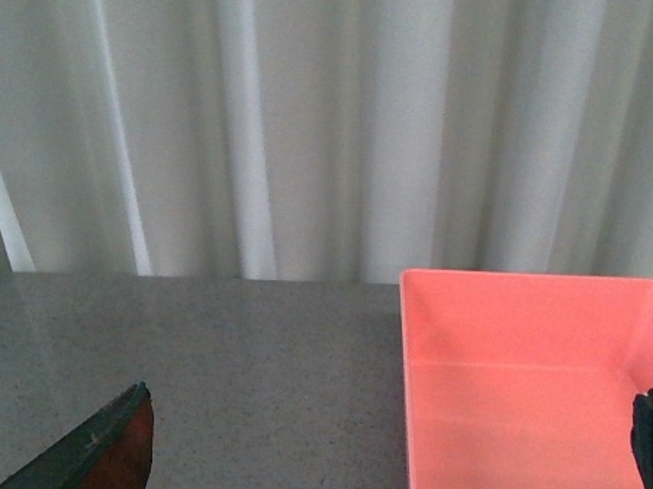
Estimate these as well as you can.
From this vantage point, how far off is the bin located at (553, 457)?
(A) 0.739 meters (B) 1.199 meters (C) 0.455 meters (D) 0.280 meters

C

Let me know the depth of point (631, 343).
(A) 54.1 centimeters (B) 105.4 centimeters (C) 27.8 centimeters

A

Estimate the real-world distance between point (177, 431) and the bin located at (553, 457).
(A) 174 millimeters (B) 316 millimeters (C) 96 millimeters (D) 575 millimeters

B

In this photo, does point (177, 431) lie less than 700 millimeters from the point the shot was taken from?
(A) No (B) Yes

B

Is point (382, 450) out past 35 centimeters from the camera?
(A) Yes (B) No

A

